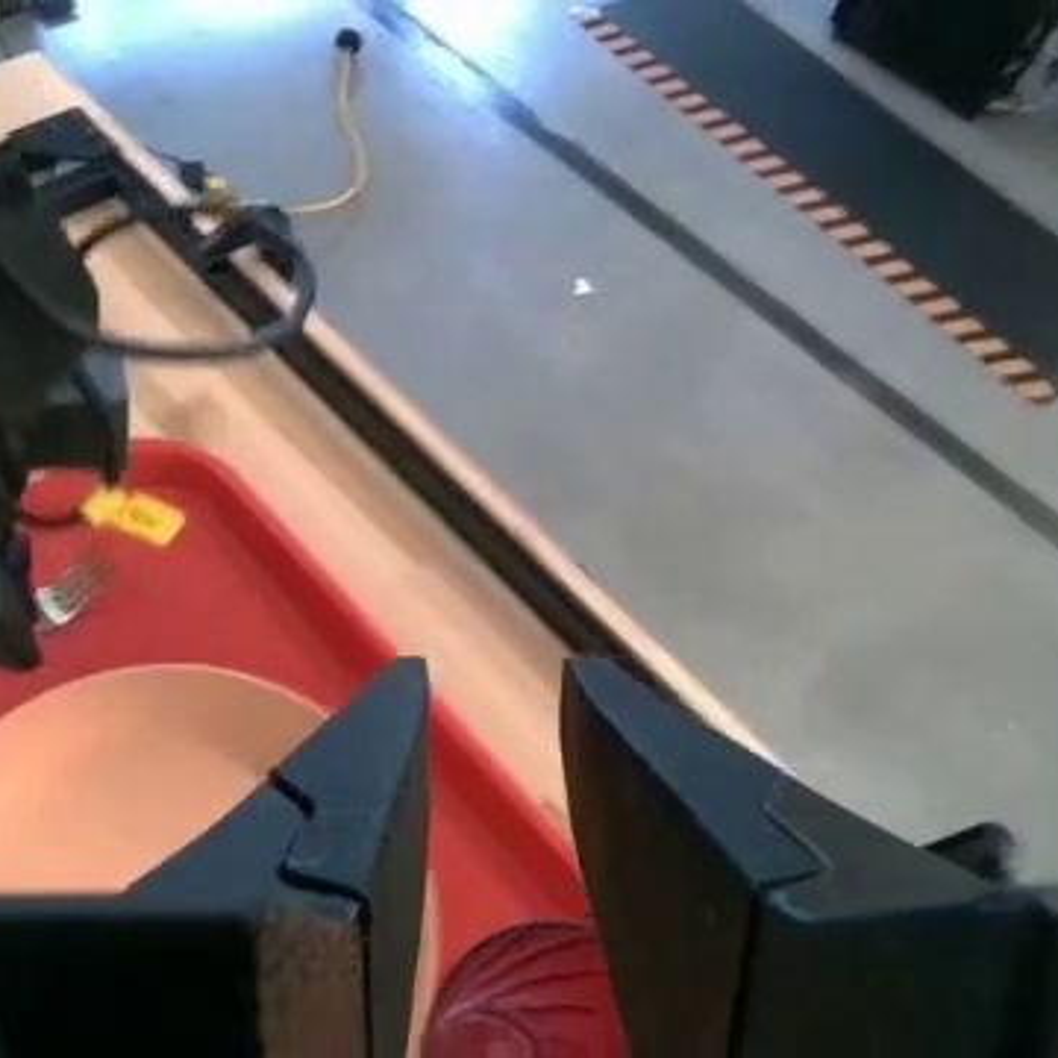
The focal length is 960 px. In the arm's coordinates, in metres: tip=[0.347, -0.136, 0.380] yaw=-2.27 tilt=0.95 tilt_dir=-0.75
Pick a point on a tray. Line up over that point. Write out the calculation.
Tray: at (216, 601)
Going straight down, the gripper lands at: (373, 1041)
Error right in the image: about -0.095 m
Error up in the image: about 0.219 m
Image right, in the arm's axes = (cos(yaw), sin(yaw)) = (cos(-2.27), sin(-2.27)) = (-0.644, -0.765)
Image up, in the arm's axes = (-sin(yaw), cos(yaw)) = (0.765, -0.644)
Move = error right * image right + error up * image up = -0.095 * (-0.644, -0.765) + 0.219 * (0.765, -0.644) = (0.229, -0.068) m
Target = tip + move = (0.347, -0.136) + (0.229, -0.068) = (0.576, -0.204) m
Length of the move = sqrt(0.229^2 + (-0.068)^2) = 0.239 m
Lined up before moving (within 0.02 m)? 0.239 >= 0.02, so no
